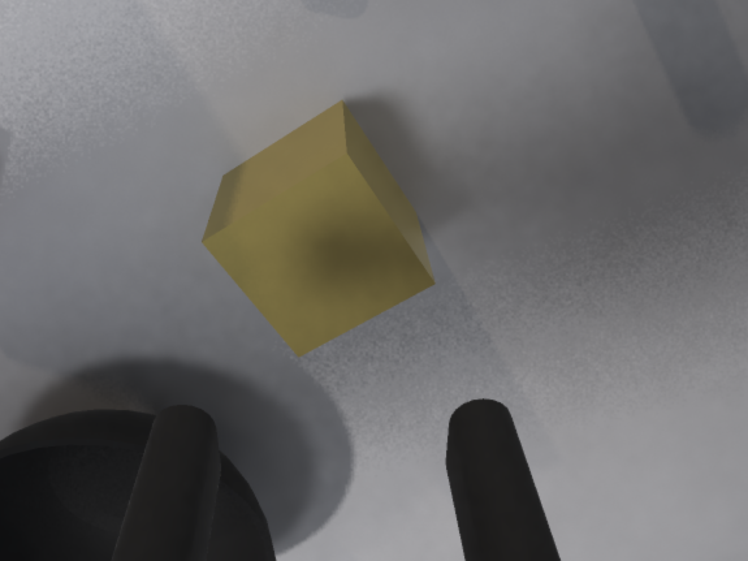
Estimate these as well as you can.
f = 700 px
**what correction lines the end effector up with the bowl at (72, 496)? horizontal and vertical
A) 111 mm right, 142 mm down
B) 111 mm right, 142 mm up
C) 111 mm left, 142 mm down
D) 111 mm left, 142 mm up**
C

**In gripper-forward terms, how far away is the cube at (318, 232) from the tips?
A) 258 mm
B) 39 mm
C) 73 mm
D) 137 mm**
C

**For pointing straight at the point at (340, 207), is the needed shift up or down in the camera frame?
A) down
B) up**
B

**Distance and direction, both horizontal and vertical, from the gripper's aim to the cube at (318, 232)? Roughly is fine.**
3 mm left, 8 mm up

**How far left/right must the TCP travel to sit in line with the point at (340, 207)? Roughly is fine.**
3 mm right

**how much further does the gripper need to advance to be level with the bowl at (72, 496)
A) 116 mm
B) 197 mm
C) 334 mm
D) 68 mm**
A

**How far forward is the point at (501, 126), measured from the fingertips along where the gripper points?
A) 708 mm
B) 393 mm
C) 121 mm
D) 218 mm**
C

